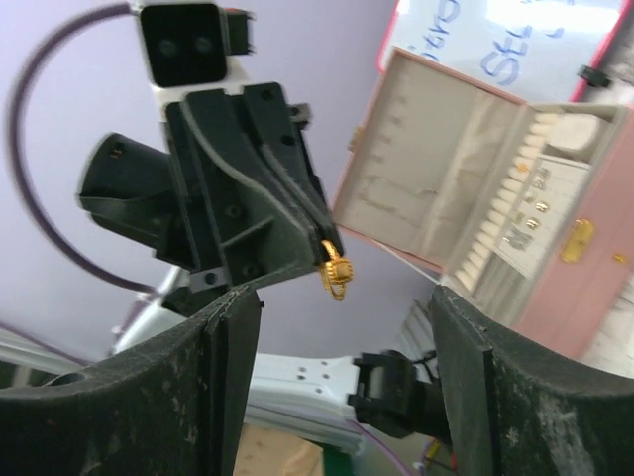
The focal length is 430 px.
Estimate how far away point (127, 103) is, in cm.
67.4
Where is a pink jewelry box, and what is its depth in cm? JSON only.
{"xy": [515, 192], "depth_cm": 48.3}
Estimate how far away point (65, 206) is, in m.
0.700
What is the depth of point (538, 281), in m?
0.372
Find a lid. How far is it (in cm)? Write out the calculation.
Position in the image: (436, 126)
Opposite edges: (386, 245), (459, 74)
Size in the image = √((459 - 386)² + (245 - 74)²) = 186 px
Actual size ≈ 22.6 cm
Distance from the camera = focal length · actual size / size in the image = 430 · 22.6 / 186 = 52.2 cm
